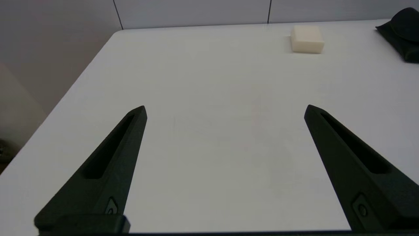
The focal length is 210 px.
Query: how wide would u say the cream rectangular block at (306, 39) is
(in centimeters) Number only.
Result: 6.4
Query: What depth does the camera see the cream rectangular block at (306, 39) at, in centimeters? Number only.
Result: 43.7
